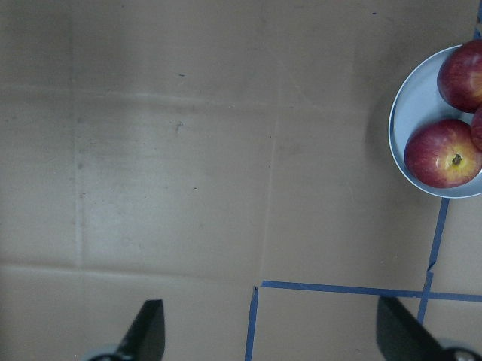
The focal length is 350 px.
(1) How far forward, along the gripper's axis, is the apple near (442, 157) from the tips of the jaws?
[A] 12.5 cm
[B] 22.6 cm
Solution: [B]
(2) How far left/right must the TCP travel to sit in line with the apple near (442, 157)?
[A] left: 20.2 cm
[B] right: 20.2 cm
Solution: [B]
(3) In the wrist cam view, is the apple near (442, 157) up or down from where the gripper points, and by how much?
[A] down: 6.1 cm
[B] up: 6.1 cm
Solution: [B]
